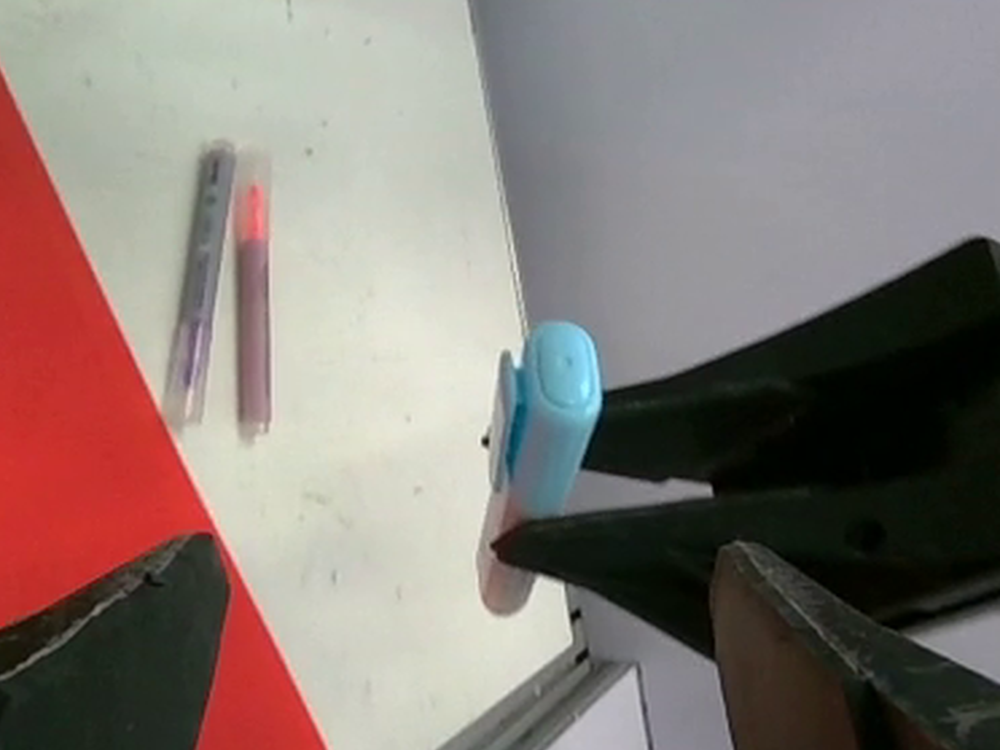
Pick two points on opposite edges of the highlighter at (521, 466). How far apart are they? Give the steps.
Physical size ≈ 1.8 cm
Edges: (491, 462), (576, 475)
Size in the image = sqrt((576 - 491)^2 + (475 - 462)^2) = 86 px
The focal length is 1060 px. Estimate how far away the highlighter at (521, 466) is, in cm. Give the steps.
Depth = focal length * physical size / size in the image = 1060 * 1.8 / 86 = 22.2 cm
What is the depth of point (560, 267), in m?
0.729
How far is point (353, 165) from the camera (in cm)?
52.4
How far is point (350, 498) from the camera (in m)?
0.493
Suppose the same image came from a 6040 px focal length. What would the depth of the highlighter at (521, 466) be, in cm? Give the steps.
Depth = focal length * physical size / size in the image = 6040 * 1.8 / 86 = 126.4 cm
